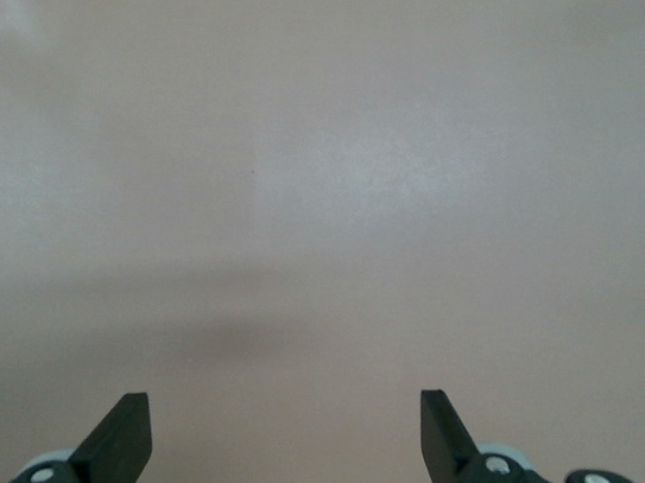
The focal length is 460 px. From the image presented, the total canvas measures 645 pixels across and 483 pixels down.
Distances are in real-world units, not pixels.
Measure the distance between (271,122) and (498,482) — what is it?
21.81 inches

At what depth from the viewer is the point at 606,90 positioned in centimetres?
61.3

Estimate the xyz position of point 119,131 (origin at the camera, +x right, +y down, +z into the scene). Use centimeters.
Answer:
(-26.8, -14.6, 59.7)

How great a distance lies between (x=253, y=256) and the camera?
61.2 cm

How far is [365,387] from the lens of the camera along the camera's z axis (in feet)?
2.06

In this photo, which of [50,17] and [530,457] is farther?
[530,457]

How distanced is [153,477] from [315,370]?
0.859 ft

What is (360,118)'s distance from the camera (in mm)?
606

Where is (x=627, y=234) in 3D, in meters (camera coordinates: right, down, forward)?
(0.416, -0.010, 0.626)

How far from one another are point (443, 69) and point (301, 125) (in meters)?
0.20

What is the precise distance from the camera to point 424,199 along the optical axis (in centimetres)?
61.6

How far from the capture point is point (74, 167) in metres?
0.60

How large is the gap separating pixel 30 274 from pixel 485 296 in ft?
2.00

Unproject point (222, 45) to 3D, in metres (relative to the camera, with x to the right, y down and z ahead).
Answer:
(-0.131, -0.258, 0.594)

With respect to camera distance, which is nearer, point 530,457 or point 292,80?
point 292,80

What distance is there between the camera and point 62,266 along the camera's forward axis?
60.4cm

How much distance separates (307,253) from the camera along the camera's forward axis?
615 mm

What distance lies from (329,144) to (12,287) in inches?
18.22

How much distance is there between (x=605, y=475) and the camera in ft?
0.32

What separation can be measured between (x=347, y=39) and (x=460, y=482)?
58.9 cm
